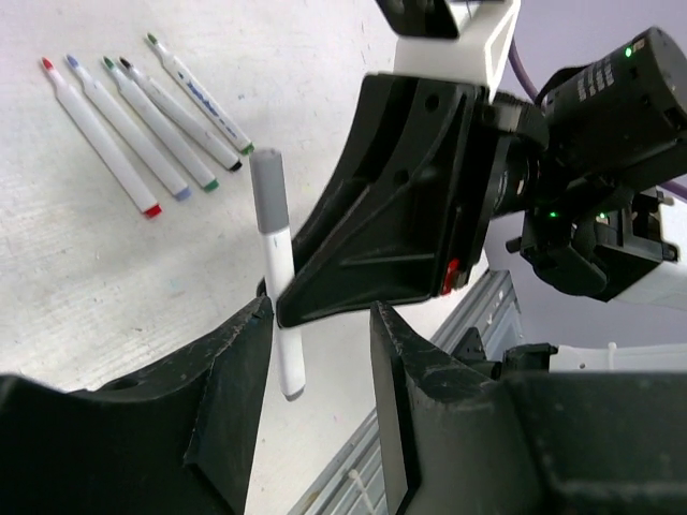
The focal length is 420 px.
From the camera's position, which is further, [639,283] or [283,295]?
[639,283]

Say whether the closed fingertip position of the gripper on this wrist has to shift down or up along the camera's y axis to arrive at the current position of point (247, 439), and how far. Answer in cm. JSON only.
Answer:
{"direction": "down", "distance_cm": 3.0}

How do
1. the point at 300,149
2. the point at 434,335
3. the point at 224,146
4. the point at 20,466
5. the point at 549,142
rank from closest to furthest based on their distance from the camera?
the point at 20,466 → the point at 549,142 → the point at 224,146 → the point at 300,149 → the point at 434,335

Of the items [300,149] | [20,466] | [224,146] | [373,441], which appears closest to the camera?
[20,466]

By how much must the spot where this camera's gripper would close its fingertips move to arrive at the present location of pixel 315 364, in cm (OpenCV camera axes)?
(-1.4, 8.1, 25.1)

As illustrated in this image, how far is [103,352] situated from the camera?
264mm

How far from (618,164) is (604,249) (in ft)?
0.205

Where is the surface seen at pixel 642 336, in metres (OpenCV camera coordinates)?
(0.529, 0.129, 0.718)

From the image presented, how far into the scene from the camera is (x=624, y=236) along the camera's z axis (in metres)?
0.255

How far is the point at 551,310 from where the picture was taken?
786mm

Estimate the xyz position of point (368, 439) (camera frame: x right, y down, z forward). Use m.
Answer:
(0.036, 0.190, 0.450)

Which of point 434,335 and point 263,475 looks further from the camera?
point 434,335

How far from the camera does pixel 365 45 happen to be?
535 mm

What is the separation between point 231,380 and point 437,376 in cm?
4.5

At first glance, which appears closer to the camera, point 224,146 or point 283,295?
point 283,295

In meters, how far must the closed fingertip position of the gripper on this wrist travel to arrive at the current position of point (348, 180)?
0.072

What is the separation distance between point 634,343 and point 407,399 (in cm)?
84.1

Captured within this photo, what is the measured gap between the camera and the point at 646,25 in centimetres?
54.8

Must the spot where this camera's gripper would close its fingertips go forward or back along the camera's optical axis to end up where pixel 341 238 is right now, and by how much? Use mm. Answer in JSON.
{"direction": "forward", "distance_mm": 29}

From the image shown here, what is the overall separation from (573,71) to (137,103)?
27.5 centimetres

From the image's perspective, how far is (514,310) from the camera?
807 millimetres

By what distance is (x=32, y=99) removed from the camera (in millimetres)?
251

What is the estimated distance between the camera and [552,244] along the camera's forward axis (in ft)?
0.826

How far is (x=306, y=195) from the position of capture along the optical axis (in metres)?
0.420

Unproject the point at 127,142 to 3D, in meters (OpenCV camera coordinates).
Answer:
(-0.144, -0.082, 0.289)

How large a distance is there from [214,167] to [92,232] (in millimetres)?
110

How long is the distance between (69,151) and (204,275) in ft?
0.396
